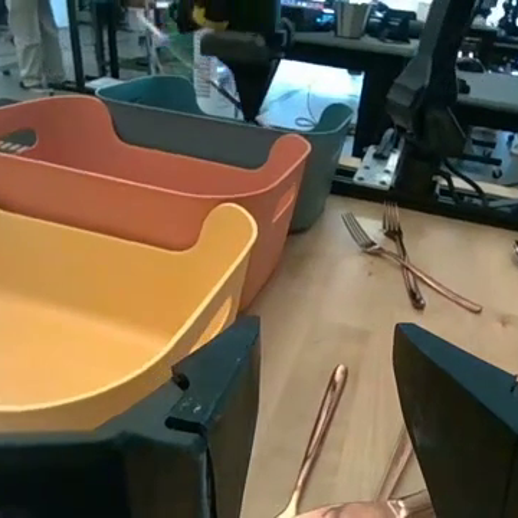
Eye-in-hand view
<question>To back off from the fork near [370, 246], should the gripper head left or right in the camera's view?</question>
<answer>Left.</answer>
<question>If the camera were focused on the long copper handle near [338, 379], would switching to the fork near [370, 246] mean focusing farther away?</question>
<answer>Yes.</answer>
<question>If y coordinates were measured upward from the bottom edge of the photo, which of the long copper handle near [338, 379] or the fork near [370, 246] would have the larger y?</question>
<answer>The fork.</answer>
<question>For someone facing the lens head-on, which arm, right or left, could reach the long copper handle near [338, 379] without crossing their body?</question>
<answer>Left.</answer>
